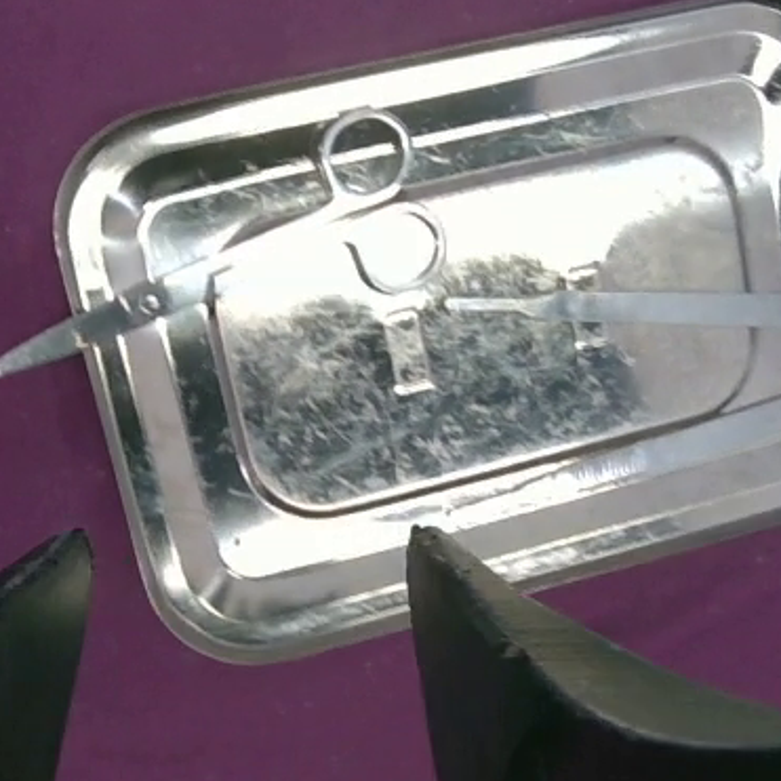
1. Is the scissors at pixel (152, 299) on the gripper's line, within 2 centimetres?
No
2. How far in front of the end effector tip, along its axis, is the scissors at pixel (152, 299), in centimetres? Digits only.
10.2
